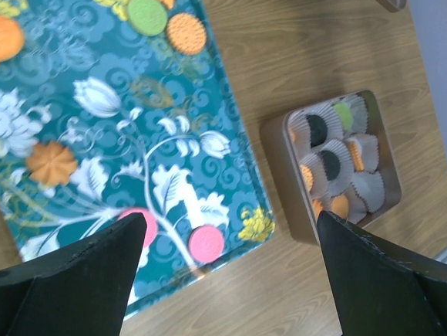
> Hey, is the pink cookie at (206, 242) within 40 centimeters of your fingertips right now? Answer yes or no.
yes
